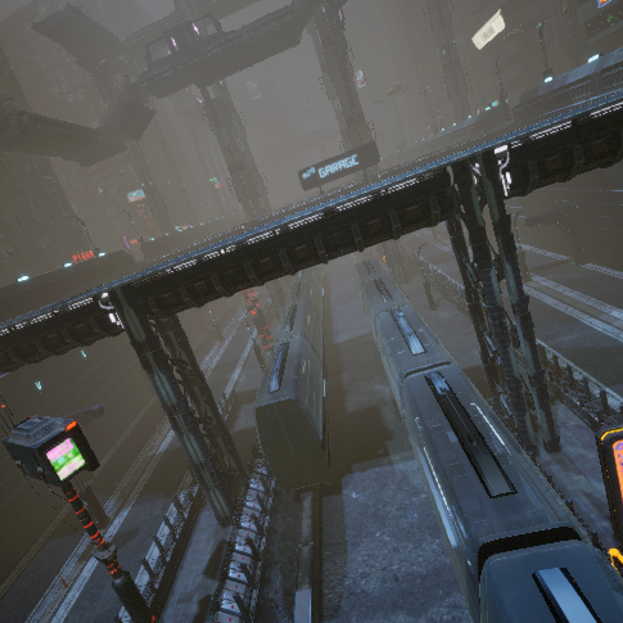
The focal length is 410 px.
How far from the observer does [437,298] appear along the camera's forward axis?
3815 centimetres

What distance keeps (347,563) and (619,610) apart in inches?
387

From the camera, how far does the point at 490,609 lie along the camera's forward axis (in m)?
8.91

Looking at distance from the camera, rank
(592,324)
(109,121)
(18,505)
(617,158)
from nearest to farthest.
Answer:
(617,158), (18,505), (592,324), (109,121)

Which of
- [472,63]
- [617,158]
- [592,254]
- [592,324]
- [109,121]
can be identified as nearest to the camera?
[617,158]

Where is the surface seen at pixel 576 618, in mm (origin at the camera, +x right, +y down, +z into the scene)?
(4123, 4821, 6829)

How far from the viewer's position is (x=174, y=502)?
20108mm

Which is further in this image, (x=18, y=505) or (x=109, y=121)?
(x=109, y=121)

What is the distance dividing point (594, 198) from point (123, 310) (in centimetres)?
3235

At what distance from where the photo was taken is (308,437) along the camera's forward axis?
18872 millimetres

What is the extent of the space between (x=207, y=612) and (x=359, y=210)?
1549 centimetres

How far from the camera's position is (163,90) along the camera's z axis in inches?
1819

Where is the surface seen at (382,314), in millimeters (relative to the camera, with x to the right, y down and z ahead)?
(4038, 146, 24416)

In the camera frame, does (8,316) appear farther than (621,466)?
Yes

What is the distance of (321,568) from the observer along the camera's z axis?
16.6 m

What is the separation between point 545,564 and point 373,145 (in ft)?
121

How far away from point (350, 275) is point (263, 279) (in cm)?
4935

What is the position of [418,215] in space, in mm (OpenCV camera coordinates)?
(3549, -3258, 14226)

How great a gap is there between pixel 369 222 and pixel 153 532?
18107 mm

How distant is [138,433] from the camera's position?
104 feet

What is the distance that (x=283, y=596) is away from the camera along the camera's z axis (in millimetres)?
15534

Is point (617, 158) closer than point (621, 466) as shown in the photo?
Yes

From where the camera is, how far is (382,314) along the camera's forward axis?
24.4m
